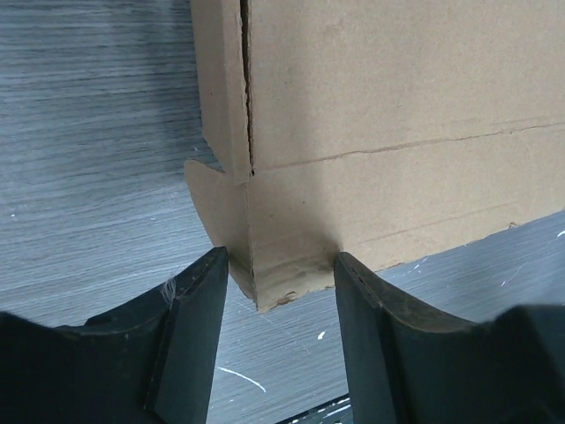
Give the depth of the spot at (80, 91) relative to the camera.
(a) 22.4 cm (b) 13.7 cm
(b)
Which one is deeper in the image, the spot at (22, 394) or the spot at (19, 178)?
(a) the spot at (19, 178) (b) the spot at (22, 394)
(a)
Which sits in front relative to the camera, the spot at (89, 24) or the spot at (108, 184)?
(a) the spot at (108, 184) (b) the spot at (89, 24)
(b)
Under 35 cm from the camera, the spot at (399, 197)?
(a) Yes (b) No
(a)
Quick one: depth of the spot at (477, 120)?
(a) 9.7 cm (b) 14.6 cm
(b)
